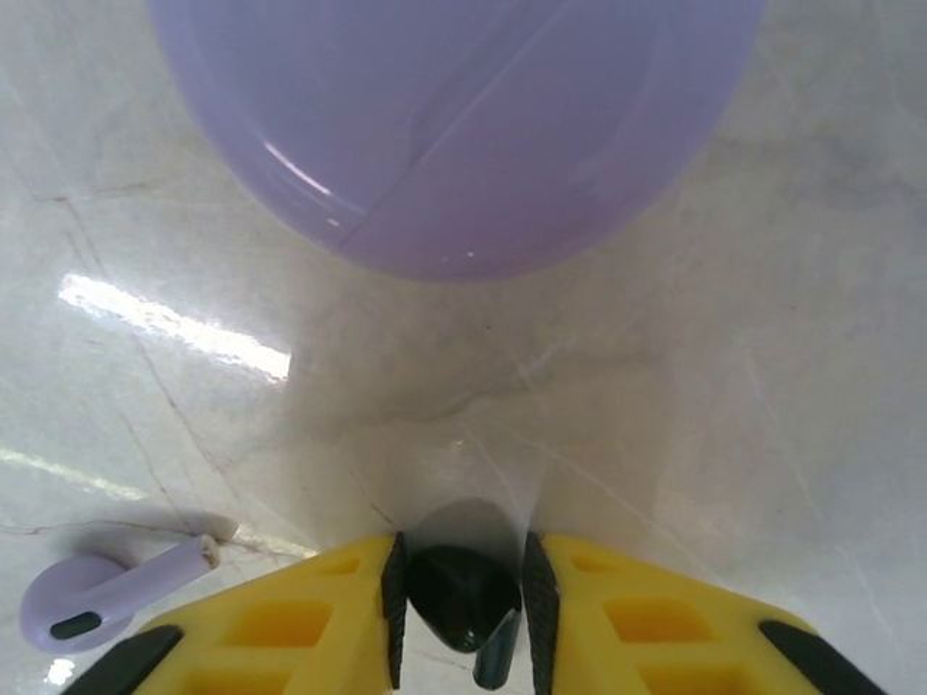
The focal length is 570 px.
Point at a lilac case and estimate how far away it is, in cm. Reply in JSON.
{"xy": [451, 129], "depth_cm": 6.3}
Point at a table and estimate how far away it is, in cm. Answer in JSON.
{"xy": [695, 406], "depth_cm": 7.7}
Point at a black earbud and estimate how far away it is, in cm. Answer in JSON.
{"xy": [454, 597], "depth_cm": 8.6}
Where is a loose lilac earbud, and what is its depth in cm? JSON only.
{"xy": [102, 597], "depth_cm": 8.4}
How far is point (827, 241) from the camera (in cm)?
6.7
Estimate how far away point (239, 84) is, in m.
0.061
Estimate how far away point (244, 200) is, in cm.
6.7
